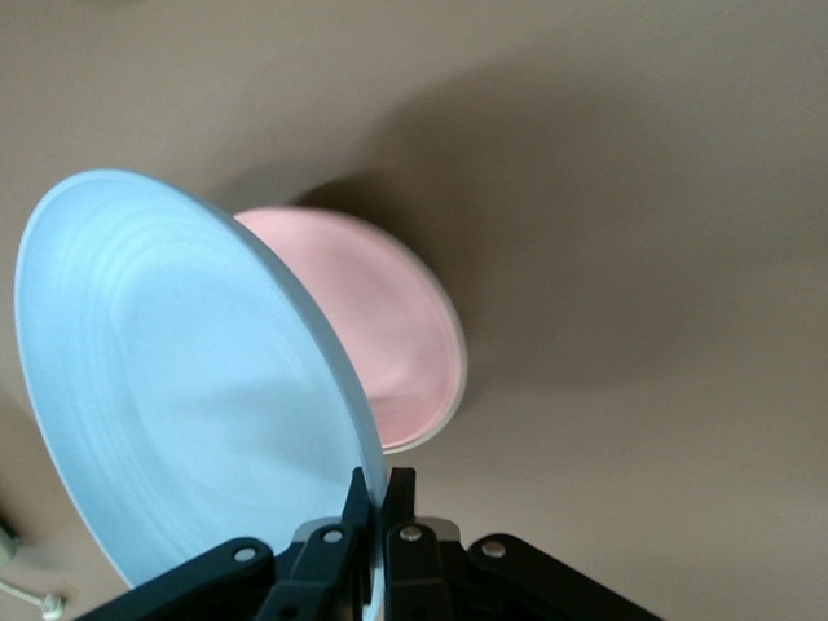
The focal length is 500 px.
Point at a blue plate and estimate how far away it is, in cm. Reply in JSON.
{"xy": [199, 401], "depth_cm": 20.7}
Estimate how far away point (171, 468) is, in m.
0.222
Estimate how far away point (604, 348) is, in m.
0.306
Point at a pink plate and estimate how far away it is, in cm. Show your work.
Position in the image: (386, 307)
Endpoints: (310, 208), (447, 422)
Size in the image = √((447 - 310)² + (422 - 208)²) = 254 px
Actual size ≈ 16.3 cm
Depth = focal length · actual size / size in the image = 500 · 16.3 / 254 = 32.1 cm
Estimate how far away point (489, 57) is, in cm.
25.4
